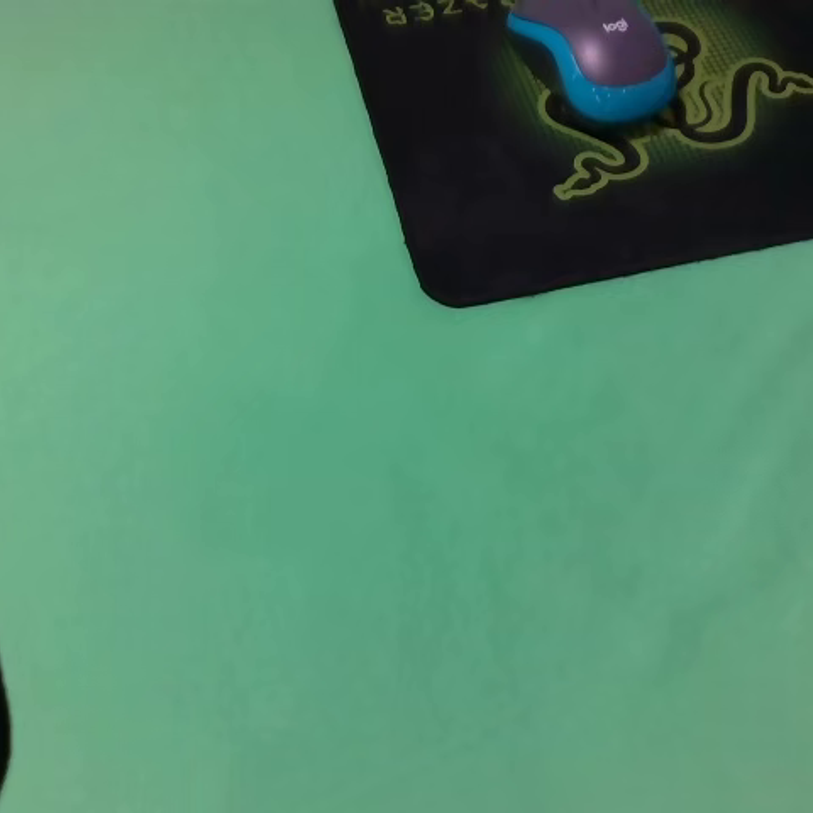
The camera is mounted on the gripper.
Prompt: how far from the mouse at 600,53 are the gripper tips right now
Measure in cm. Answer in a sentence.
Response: The mouse at 600,53 is 41.6 cm away.

